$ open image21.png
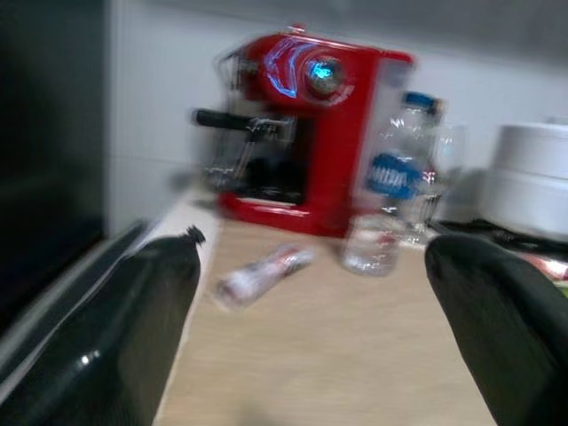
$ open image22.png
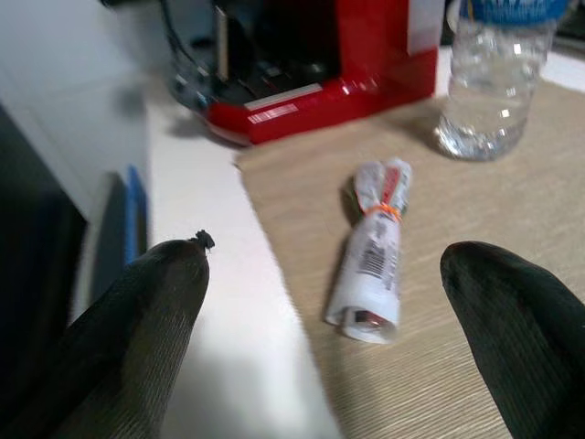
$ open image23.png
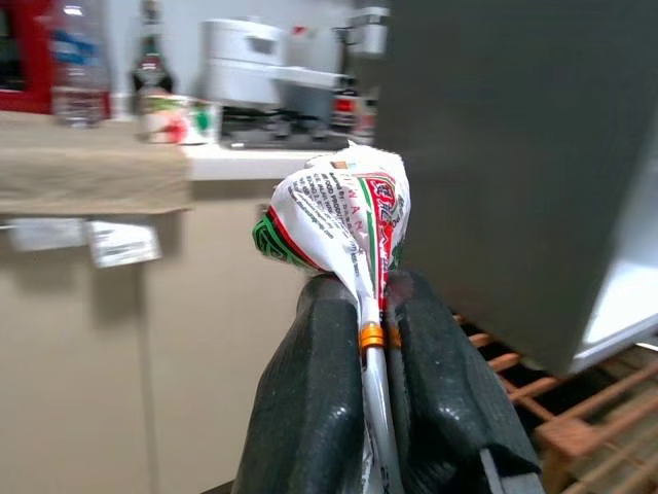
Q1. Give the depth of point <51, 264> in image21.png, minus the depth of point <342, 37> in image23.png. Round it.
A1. -55cm.

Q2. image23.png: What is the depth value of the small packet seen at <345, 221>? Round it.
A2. 10cm.

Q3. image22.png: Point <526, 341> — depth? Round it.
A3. 7cm.

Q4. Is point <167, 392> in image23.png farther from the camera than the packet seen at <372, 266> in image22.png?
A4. Yes.

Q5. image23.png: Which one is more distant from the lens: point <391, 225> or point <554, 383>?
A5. Point <554, 383>.

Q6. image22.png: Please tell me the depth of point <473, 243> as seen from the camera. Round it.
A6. 9cm.

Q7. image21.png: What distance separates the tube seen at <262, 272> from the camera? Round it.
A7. 35cm.

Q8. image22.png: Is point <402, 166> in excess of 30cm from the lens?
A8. No.

